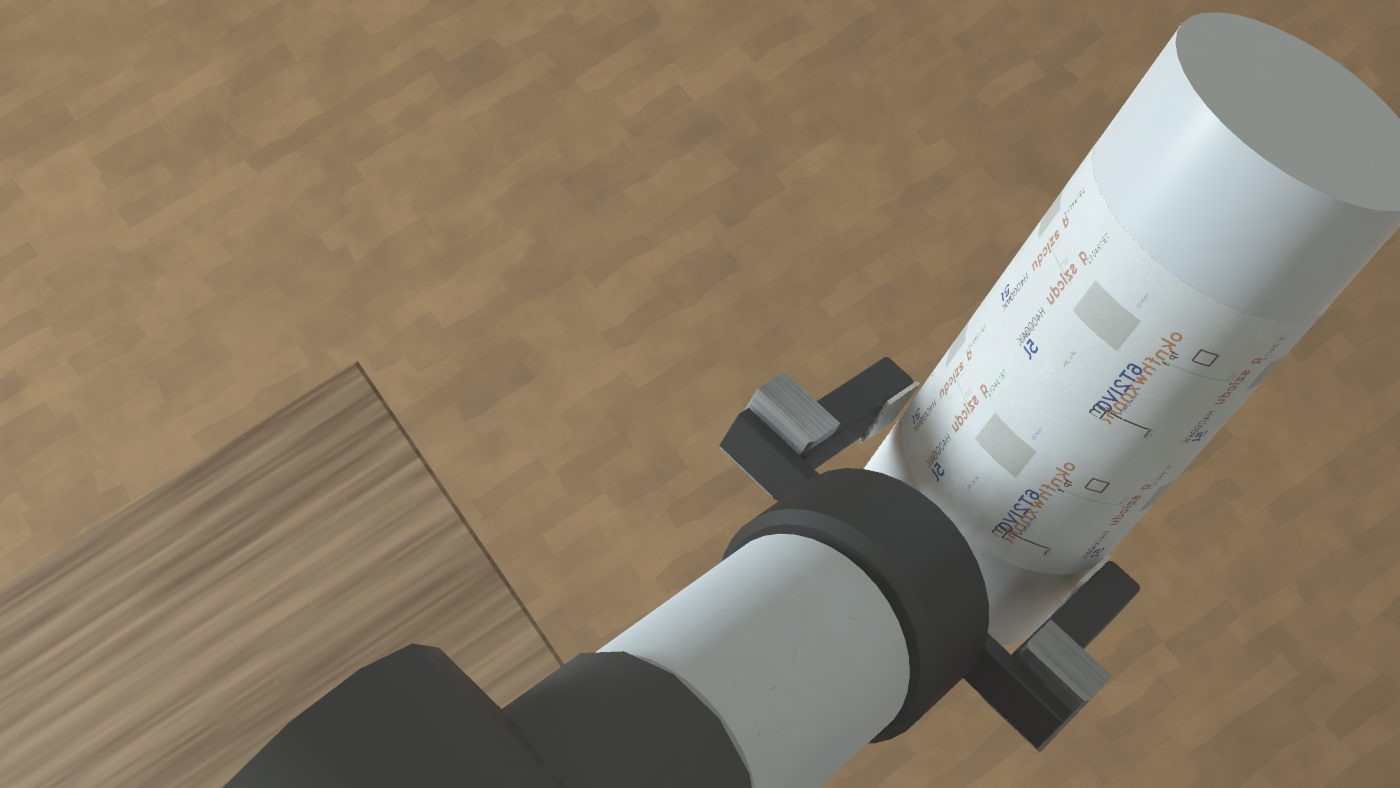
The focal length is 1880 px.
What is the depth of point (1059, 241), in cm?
50.9
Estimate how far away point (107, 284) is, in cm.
188.9
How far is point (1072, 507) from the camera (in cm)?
53.6
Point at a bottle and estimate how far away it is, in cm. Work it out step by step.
Location: (1149, 304)
Endpoints: (1032, 232), (1235, 410)
Size in pixels = sqrt((1235 - 1032)**2 + (410 - 232)**2) = 270 px
True size ~ 7.4 cm
Depth = focal length * true size / size in pixels = 1880 * 7.4 / 270 = 51.5 cm
